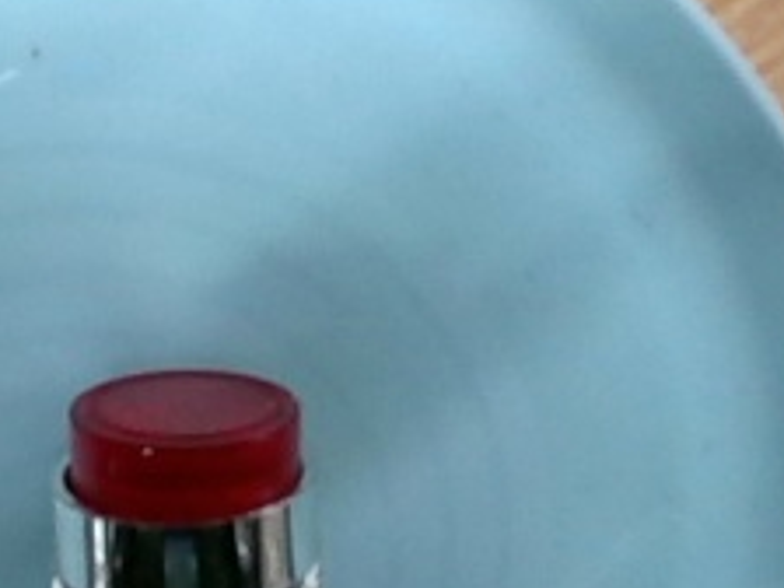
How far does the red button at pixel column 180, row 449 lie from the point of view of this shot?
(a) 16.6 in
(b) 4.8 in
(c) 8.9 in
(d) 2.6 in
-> b
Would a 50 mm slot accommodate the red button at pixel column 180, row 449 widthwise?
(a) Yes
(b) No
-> a
